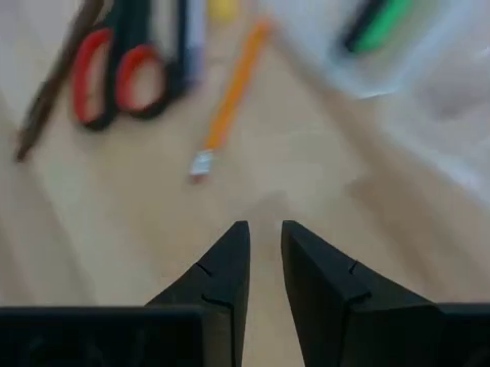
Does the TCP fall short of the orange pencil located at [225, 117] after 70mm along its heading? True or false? true
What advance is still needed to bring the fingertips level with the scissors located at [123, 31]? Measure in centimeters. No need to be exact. 14cm
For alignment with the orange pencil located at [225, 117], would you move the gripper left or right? left
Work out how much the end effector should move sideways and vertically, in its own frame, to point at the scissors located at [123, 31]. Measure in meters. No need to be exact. 0.09m left, then 0.07m up
